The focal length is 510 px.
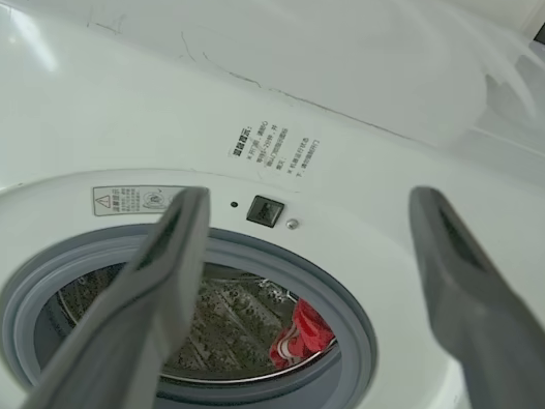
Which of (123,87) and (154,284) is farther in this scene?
(123,87)

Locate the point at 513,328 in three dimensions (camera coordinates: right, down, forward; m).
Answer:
(0.034, 0.018, 0.071)

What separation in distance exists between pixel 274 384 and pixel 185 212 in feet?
1.90

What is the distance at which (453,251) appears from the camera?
0.287 feet

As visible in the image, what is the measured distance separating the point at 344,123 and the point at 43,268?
0.872 feet

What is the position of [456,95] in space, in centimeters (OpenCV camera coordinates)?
(14.8, -8.8, 39.7)

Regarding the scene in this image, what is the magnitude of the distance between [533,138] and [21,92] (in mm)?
362

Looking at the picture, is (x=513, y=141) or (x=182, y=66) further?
(x=513, y=141)

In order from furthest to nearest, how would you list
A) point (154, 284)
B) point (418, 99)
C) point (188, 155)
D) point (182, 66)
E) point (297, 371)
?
1. point (297, 371)
2. point (418, 99)
3. point (188, 155)
4. point (182, 66)
5. point (154, 284)

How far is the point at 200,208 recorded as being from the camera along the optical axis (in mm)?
103

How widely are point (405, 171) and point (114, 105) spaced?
7.03 inches

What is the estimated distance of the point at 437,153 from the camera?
0.31 m

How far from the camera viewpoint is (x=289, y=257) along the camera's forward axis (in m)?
0.39

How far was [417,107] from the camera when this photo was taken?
0.35 m

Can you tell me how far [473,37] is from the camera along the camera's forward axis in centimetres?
60.9

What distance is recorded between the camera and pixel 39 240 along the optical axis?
1.280ft

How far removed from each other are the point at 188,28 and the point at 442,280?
10.42 inches

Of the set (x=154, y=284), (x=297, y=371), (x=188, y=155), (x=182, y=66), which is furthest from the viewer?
(x=297, y=371)

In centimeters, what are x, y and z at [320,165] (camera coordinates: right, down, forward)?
(2.9, -2.5, 31.2)

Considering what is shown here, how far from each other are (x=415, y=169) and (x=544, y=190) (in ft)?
0.30

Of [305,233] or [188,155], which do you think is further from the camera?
[305,233]

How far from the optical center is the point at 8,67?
28.3 cm

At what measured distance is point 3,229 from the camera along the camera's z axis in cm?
38.2
